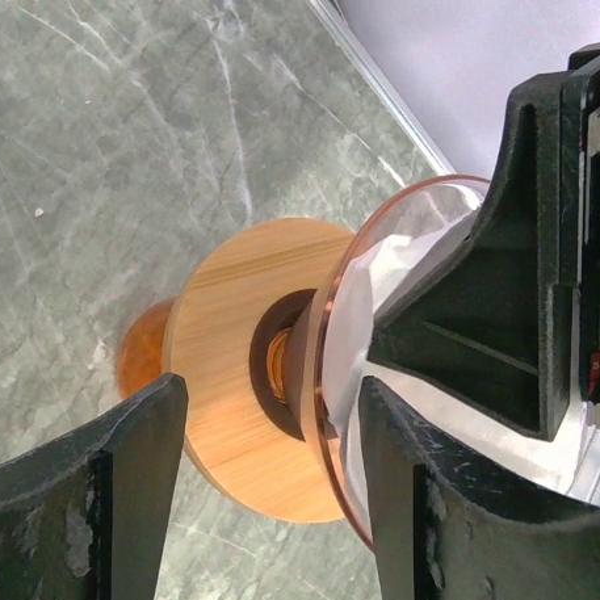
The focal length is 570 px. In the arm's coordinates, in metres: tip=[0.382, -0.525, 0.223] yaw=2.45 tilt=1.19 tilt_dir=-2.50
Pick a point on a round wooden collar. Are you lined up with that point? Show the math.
Round wooden collar: at (233, 381)
Where the gripper would land if it went straight down: (102, 420)
Gap right in the image ≈ 0.014 m
Gap up in the image ≈ 0.008 m
Image right, in the arm's axes = (cos(yaw), sin(yaw)) = (cos(2.45), sin(2.45)) = (-0.770, 0.638)
Image up, in the arm's axes = (-sin(yaw), cos(yaw)) = (-0.638, -0.770)
Move = gap right × image right + gap up × image up = 0.014 × (-0.770, 0.638) + 0.008 × (-0.638, -0.770) = (-0.016, 0.003) m
Goal = tip + move = (0.382, -0.525) + (-0.016, 0.003) = (0.366, -0.522) m
Distance to move = √((-0.016)² + 0.003²) = 0.016 m
Lined up (within 0.02 m)? 0.016 < 0.02, so yes
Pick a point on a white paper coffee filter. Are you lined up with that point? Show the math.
White paper coffee filter: at (395, 269)
Where the gripper would land if it went straight down: (102, 420)
Gap right in the image ≈ 0.020 m
Gap up in the image ≈ 0.027 m
Image right, in the arm's axes = (cos(yaw), sin(yaw)) = (cos(2.45), sin(2.45)) = (-0.770, 0.638)
Image up, in the arm's axes = (-sin(yaw), cos(yaw)) = (-0.638, -0.770)
Move = gap right × image right + gap up × image up = 0.020 × (-0.770, 0.638) + 0.027 × (-0.638, -0.770) = (-0.033, -0.008) m
Goal = tip + move = (0.382, -0.525) + (-0.033, -0.008) = (0.349, -0.533) m
Distance to move = √((-0.033)² + (-0.008)²) = 0.034 m
Lined up (within 0.02 m)? 0.034 ≥ 0.02, so no
